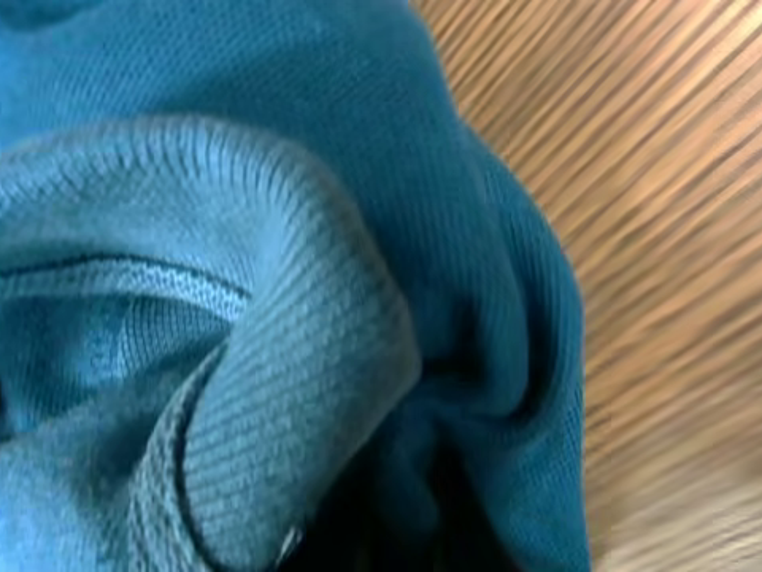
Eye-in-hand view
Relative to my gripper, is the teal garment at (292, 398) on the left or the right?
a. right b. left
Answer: b
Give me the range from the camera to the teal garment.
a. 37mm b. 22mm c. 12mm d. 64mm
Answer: d
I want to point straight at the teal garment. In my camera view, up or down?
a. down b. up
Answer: b
